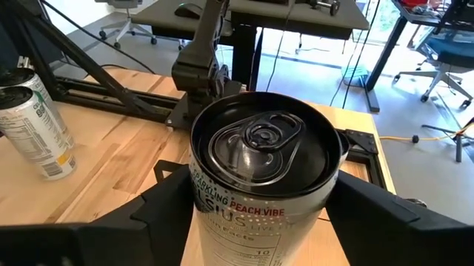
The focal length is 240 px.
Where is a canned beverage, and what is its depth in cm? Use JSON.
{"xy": [267, 150], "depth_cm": 8.7}
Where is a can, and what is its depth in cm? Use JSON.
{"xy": [28, 125], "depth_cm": 33.1}
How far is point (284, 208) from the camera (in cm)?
7.5
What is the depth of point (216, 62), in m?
0.45
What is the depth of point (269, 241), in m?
0.09
